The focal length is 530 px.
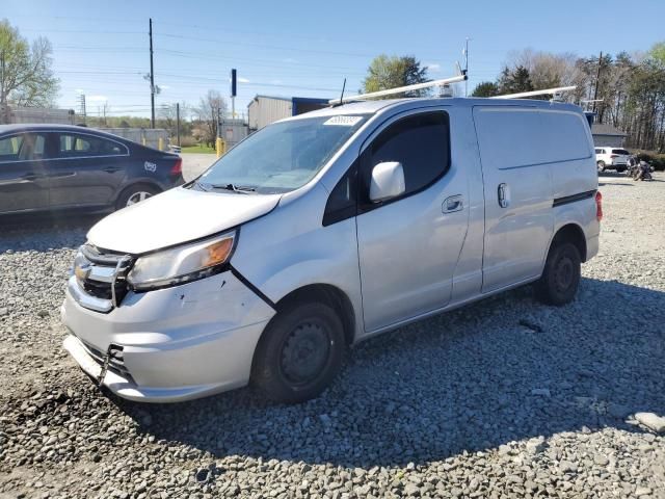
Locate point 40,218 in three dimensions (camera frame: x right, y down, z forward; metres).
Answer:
(-4.32, -0.45, 7.75)

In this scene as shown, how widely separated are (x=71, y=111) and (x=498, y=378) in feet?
99.0

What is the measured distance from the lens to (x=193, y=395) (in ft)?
9.61

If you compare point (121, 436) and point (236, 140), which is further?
point (236, 140)

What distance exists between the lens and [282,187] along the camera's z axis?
3.43m

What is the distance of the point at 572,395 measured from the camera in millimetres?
3545

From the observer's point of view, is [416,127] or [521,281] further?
[521,281]

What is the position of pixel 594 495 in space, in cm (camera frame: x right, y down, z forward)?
(130, 121, 259)

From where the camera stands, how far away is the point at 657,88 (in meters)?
55.7

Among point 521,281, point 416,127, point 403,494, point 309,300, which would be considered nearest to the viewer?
point 403,494

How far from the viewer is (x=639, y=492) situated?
103 inches

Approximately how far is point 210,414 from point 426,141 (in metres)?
2.45

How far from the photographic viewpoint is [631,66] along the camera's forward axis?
5803cm

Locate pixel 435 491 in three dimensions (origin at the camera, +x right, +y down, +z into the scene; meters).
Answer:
(0.51, 1.20, 2.61)

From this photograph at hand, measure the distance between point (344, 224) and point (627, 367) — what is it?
8.25ft

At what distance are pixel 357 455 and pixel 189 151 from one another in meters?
50.0

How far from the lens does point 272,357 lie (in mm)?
3133

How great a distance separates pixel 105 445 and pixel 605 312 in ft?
15.2

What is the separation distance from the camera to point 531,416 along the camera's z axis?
10.8 feet

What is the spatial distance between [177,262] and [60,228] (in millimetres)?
6743

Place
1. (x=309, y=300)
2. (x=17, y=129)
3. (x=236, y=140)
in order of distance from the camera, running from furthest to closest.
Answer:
(x=236, y=140), (x=17, y=129), (x=309, y=300)

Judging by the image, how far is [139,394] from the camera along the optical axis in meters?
2.90

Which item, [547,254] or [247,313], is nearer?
[247,313]
